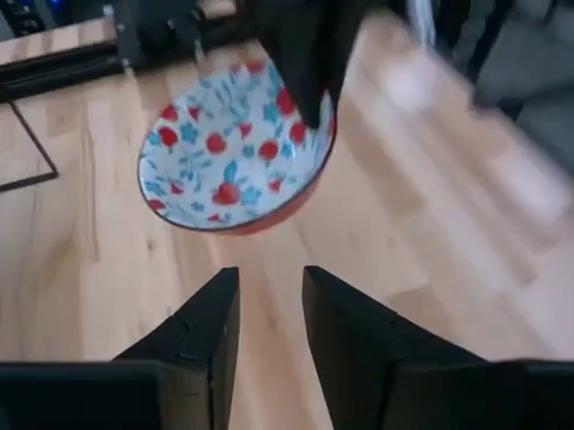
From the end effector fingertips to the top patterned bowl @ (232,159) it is 6.7 inches.
